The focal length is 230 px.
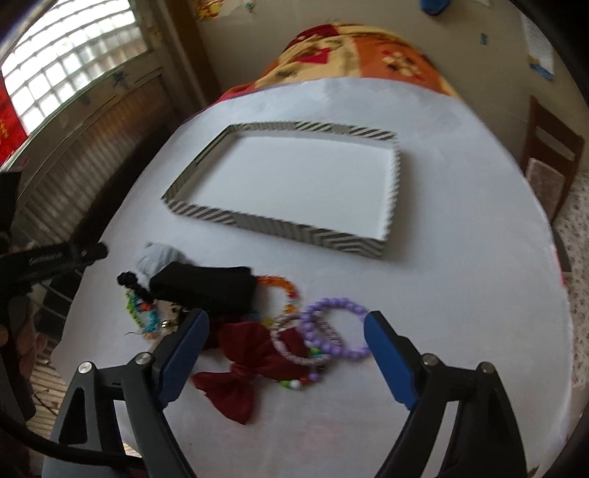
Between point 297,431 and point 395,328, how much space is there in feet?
0.448

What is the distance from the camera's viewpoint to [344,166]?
324 millimetres

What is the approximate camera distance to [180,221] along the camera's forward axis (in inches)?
12.97

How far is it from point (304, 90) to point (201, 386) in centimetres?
55.3

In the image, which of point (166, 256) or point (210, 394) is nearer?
point (210, 394)

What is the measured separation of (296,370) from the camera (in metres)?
0.180

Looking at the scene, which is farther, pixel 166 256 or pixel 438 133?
pixel 438 133

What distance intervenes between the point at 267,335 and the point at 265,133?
374mm

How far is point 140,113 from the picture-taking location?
0.486 metres

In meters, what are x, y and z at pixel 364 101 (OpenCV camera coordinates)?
(0.166, -0.310, 0.370)

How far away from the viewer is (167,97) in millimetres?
563

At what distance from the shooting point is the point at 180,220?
1.087ft

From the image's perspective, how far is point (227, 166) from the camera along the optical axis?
38.0cm

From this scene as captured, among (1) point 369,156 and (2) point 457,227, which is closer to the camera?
(2) point 457,227

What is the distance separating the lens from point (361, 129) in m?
0.324

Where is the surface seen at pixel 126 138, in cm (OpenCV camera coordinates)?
(-45.7, -32.6, 47.1)

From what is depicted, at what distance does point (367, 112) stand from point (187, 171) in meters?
0.364
